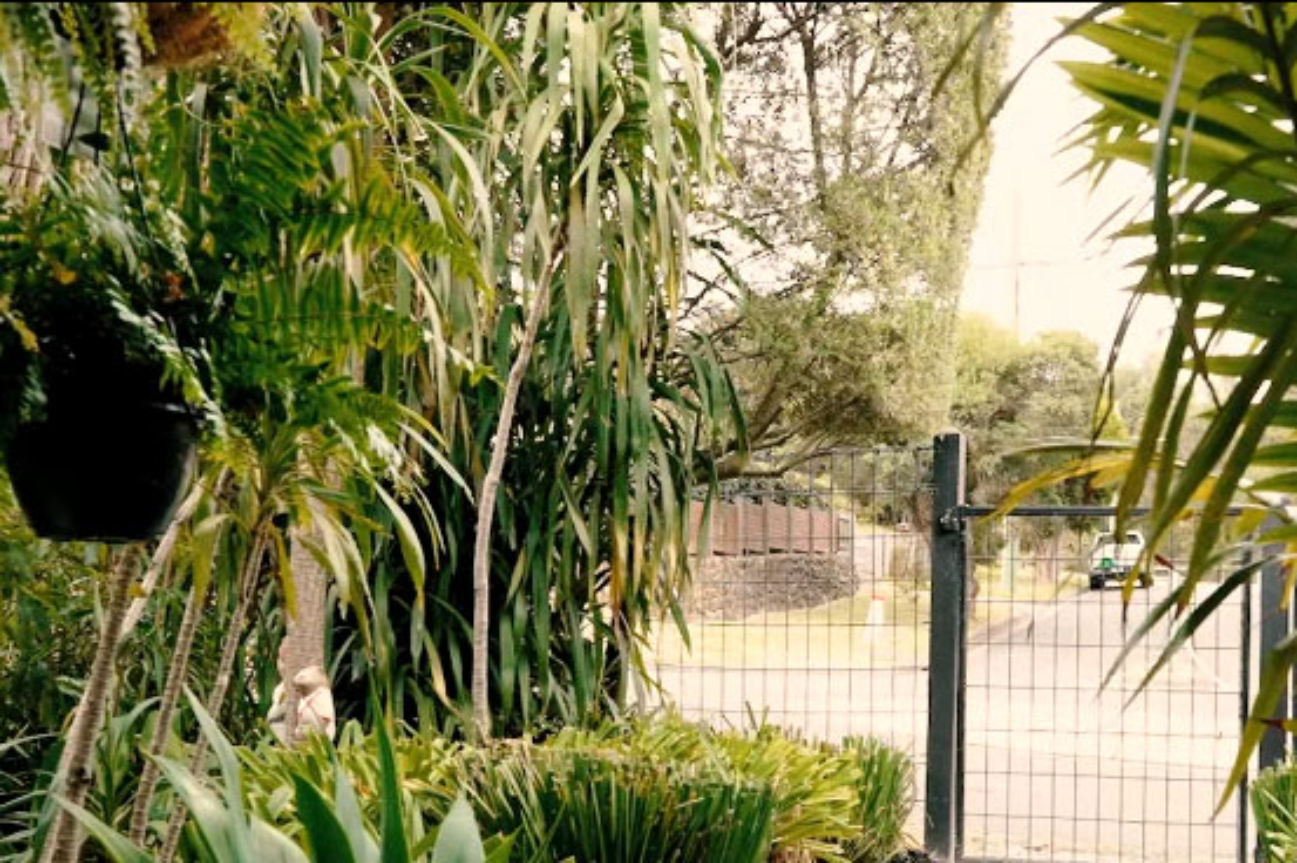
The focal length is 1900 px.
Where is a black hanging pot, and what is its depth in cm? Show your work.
Location: (104, 458)
Edges: (17, 503), (195, 413)
Span in the image = sqrt((195 - 17)**2 + (503 - 413)**2) = 199 px
Physical span ~ 22.3 cm
Distance = focal length * physical span / span in the image = 1900 * 22.3 / 199 = 212.9 cm
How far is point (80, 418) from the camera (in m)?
2.105
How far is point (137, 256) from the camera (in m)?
2.141
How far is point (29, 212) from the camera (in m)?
2.051
